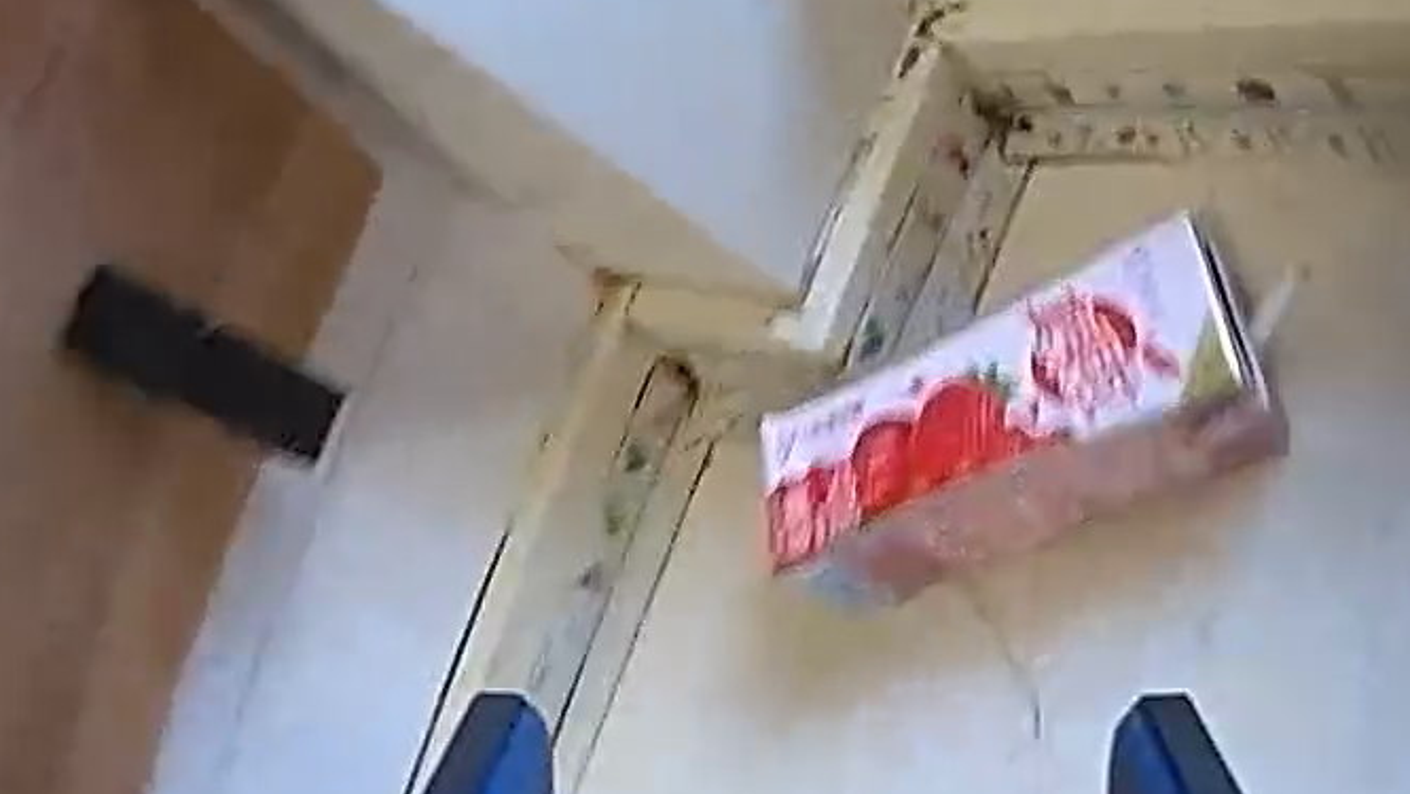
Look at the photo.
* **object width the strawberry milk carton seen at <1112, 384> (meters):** 0.058
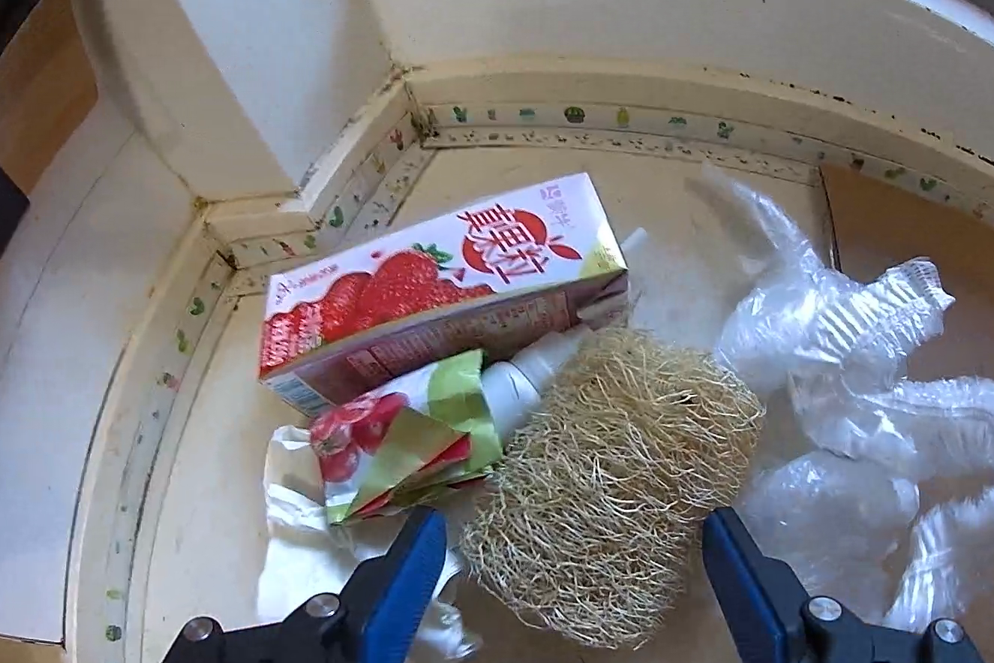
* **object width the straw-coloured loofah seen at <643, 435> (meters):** 0.054
